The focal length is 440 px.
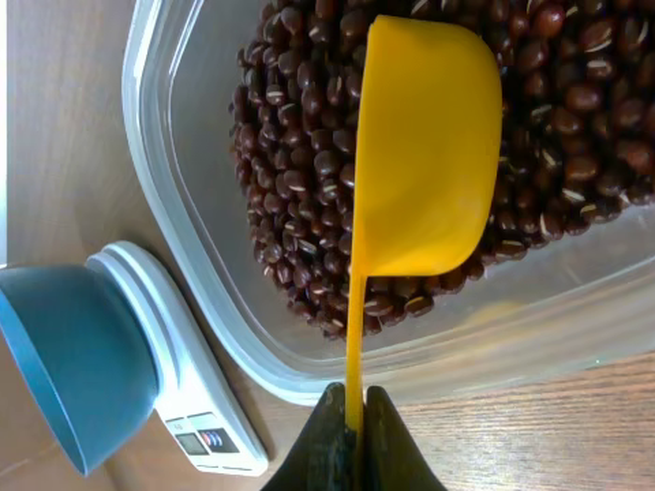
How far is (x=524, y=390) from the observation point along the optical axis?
0.519 ft

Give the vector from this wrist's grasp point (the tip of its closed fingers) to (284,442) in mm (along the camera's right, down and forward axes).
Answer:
(-38, 107, 227)

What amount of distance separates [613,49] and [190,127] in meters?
0.122

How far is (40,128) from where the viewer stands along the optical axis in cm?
50.7

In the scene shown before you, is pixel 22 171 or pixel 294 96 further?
pixel 22 171

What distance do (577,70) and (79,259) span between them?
1.976ft

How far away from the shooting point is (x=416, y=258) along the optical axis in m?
0.089

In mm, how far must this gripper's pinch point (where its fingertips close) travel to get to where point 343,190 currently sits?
53

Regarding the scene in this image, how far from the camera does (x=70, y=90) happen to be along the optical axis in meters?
0.398

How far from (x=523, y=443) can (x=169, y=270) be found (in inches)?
11.29

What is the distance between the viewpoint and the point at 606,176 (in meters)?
0.082

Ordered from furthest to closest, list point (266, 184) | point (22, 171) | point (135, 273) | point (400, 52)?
1. point (22, 171)
2. point (135, 273)
3. point (266, 184)
4. point (400, 52)

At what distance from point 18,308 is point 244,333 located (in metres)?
0.224

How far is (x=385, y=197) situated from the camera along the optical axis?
0.086m

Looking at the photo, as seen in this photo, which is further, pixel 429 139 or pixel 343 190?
pixel 343 190

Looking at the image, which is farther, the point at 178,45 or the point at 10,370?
the point at 10,370

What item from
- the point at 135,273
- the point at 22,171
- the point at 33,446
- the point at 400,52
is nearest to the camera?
the point at 400,52

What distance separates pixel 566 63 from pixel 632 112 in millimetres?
17

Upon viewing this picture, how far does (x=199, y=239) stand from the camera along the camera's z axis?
0.496 feet

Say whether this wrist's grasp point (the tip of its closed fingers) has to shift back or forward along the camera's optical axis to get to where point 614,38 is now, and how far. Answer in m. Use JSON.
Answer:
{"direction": "back", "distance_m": 0.017}

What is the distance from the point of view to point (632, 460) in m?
0.136

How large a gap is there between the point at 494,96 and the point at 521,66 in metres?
0.012

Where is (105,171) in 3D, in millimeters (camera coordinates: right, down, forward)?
(-192, -65, 400)

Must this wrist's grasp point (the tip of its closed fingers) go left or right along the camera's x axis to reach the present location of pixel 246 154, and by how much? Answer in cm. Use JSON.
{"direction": "left", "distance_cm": 3.2}

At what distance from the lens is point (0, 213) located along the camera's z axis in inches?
32.22

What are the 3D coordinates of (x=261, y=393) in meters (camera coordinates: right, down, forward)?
(-0.046, 0.106, 0.321)

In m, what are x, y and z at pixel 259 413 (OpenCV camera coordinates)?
(-0.049, 0.125, 0.333)
